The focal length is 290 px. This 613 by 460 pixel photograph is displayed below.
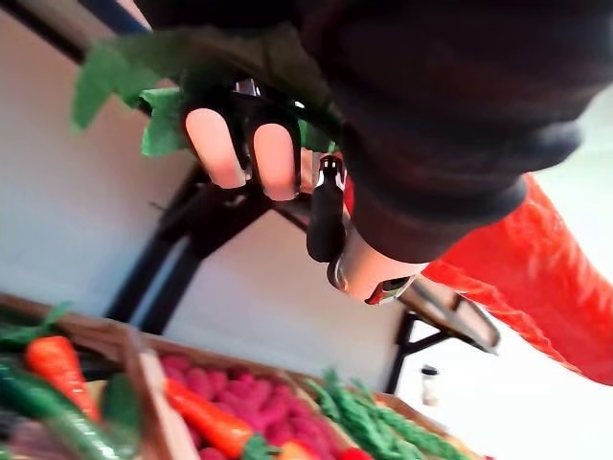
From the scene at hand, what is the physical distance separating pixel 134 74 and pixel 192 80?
36 mm

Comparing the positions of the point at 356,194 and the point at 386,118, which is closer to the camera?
the point at 386,118

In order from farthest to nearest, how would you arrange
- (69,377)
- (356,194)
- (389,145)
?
(69,377) → (356,194) → (389,145)

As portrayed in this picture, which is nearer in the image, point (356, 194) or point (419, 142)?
point (419, 142)

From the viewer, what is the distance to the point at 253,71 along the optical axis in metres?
0.09

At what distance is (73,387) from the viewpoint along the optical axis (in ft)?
1.15

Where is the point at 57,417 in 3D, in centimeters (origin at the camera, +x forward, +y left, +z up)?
(29.5, 26.5, -18.4)

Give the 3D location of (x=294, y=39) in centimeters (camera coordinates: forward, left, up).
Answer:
(8.1, 0.6, 5.5)

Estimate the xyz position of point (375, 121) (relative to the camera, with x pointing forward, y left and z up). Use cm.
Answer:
(6.4, -1.4, 2.6)

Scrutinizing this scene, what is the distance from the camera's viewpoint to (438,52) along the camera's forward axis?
1.95 inches

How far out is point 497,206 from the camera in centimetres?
7.5

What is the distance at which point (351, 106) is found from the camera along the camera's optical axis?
2.60 inches

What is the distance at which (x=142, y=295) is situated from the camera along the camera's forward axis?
64.0cm

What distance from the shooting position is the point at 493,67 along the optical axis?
4.7 centimetres

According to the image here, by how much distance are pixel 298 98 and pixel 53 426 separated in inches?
15.69

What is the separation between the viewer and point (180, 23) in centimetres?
8.2

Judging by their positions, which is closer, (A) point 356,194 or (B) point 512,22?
(B) point 512,22

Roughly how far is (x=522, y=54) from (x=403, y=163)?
0.092 ft

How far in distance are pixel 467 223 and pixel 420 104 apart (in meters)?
0.03

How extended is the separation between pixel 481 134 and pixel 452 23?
0.02 meters

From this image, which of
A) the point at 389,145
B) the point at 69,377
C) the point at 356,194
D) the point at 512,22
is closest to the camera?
the point at 512,22

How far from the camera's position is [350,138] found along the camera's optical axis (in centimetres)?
8.4

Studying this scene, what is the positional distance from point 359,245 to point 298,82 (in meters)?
0.06
